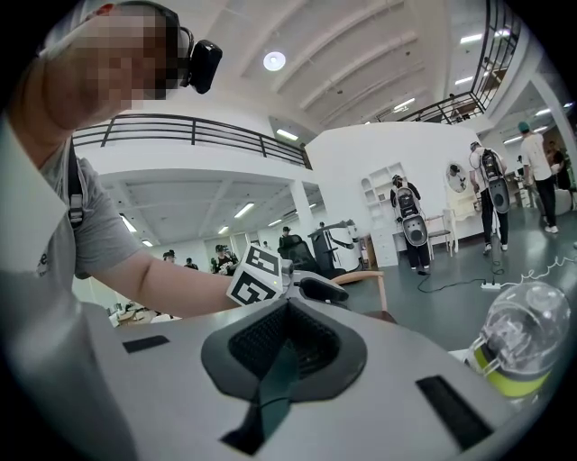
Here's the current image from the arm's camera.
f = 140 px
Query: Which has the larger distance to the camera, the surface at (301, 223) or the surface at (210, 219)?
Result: surface at (210, 219)
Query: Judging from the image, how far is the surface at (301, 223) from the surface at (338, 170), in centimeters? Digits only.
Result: 165
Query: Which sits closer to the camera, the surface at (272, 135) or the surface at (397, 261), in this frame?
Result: surface at (397, 261)
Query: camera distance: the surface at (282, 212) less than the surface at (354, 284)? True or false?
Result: False.
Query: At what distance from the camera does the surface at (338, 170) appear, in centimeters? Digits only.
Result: 313
